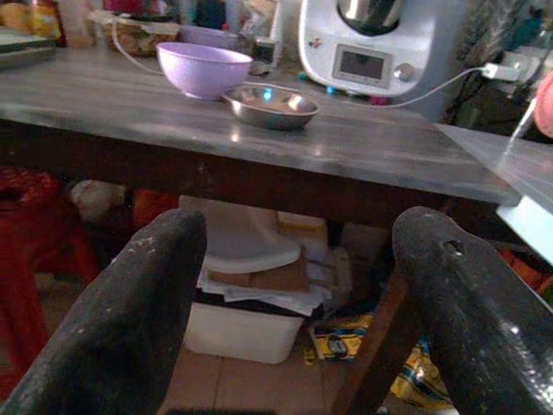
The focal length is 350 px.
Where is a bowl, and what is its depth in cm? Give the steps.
Position in the image: (202, 71)
Edges: (161, 65), (244, 79)
Size in pixels = sqrt((244 - 161)^2 + (79 - 65)^2) = 84 px
True size ≈ 12.0 cm
Distance = focal length * true size / size in pixels = 350 * 12.0 / 84 = 50.0 cm
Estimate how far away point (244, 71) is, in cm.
51.3
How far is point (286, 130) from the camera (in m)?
0.471
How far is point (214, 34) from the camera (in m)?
0.769
